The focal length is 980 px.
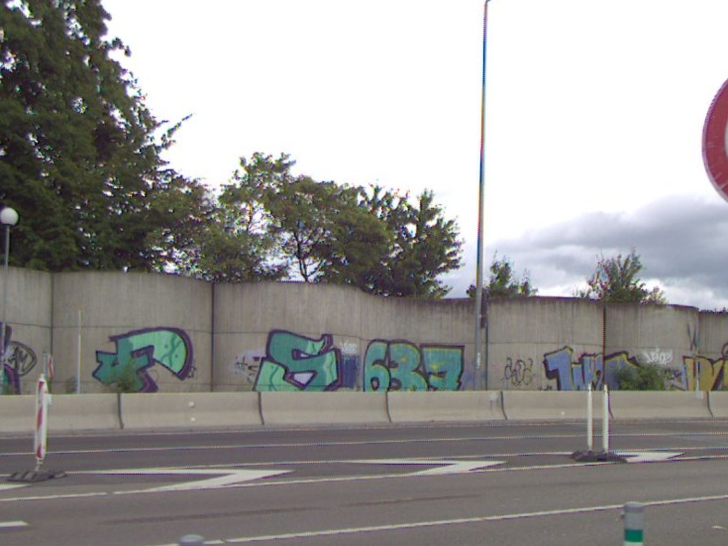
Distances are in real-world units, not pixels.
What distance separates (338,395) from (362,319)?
8126 millimetres

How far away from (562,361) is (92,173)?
16302 mm

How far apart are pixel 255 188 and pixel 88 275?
5.37m

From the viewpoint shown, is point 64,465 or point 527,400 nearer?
point 64,465

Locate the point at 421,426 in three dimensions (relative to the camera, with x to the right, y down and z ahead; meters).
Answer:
(1.27, 3.30, 21.71)

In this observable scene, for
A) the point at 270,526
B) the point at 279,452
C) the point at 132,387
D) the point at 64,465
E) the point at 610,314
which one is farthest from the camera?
the point at 610,314

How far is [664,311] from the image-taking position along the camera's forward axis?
35478 mm

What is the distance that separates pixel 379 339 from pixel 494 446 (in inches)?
637

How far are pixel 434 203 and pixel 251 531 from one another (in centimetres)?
3261

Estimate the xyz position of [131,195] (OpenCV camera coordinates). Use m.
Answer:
(-7.31, -2.29, 30.51)

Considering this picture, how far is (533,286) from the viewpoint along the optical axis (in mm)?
37400

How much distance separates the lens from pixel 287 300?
29.1 m

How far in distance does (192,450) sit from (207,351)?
534 inches

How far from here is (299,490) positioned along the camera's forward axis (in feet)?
36.9

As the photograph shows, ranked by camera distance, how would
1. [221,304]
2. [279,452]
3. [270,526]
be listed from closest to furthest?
1. [270,526]
2. [279,452]
3. [221,304]

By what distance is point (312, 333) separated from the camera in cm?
2929

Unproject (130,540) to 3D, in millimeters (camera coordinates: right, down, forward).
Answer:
(-1939, 2129, 7831)

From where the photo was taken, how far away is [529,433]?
20.2m

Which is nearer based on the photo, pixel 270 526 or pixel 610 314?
pixel 270 526

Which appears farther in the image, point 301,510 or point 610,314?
point 610,314

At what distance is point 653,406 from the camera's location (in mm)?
28659

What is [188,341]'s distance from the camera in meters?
28.4

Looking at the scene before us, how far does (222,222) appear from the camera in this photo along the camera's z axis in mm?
28598
